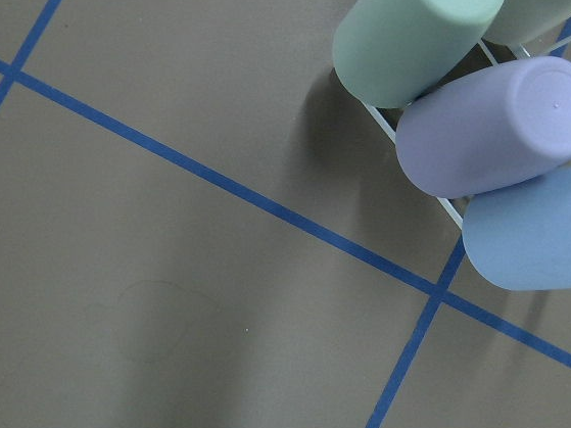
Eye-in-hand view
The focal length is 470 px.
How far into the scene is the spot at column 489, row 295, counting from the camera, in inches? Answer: Close to 15.2 in.
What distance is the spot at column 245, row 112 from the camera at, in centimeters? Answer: Estimated at 39.1 cm.
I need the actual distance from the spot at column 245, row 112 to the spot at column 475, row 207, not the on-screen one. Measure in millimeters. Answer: They're about 193 mm apart.
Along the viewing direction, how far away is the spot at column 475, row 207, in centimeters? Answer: It's about 31.9 cm away.
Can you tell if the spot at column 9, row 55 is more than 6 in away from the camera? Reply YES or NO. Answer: YES.
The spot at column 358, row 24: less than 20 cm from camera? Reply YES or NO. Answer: NO.
